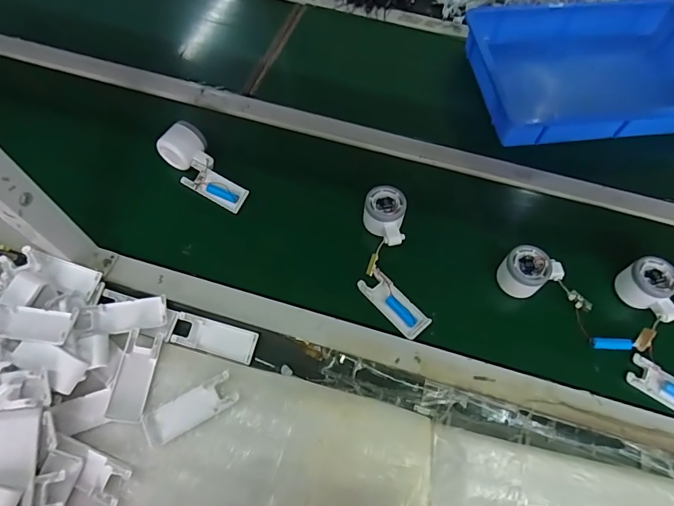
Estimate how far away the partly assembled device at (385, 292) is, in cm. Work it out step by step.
Edge pixels: (378, 186), (410, 340)
True size ≈ 21.7 cm
Apparent size = √((410 - 378)² + (340 - 186)²) = 157 px
Focal length ≈ 420 px
Distance from the camera = focal length · true size / apparent size = 420 · 21.7 / 157 = 58.1 cm
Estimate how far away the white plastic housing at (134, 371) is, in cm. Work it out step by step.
Edge pixels: (144, 332), (119, 421)
True size ≈ 10.9 cm
Apparent size = √((144 - 119)² + (421 - 332)²) = 92 px
Distance from the camera = focal length · true size / apparent size = 420 · 10.9 / 92 = 49.8 cm
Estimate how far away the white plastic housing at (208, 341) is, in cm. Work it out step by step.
Edge pixels: (172, 325), (254, 350)
True size ≈ 10.8 cm
Apparent size = √((254 - 172)² + (350 - 325)²) = 86 px
Distance from the camera = focal length · true size / apparent size = 420 · 10.8 / 86 = 52.7 cm
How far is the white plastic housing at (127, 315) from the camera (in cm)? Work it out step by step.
Edge pixels: (76, 323), (166, 311)
True size ≈ 11.3 cm
Apparent size = √((166 - 76)² + (323 - 311)²) = 91 px
Distance from the camera = focal length · true size / apparent size = 420 · 11.3 / 91 = 52.2 cm
